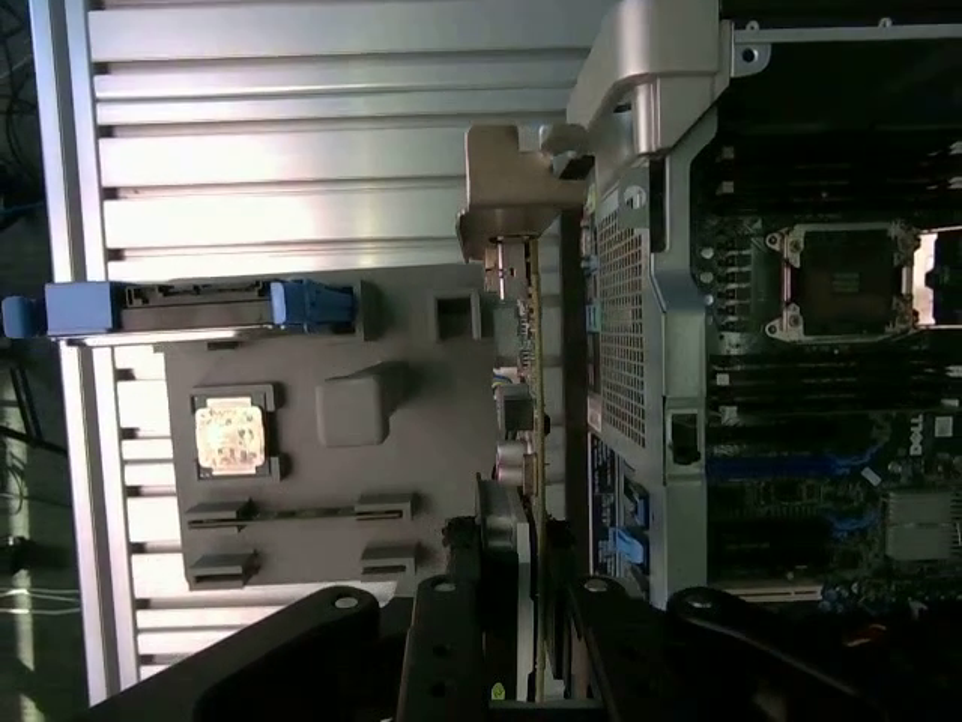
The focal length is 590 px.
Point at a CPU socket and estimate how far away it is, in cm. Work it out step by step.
Pixel: (847, 271)
Edges: (780, 282), (911, 282)
Size in pixels = 911 − 780 = 131 px
Actual size ≈ 8.2 cm
Depth = focal length × actual size / size in pixels = 590 × 8.2 / 131 = 36.9 cm
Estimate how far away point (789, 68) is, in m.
0.237
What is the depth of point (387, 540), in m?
0.392
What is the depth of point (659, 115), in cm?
22.2
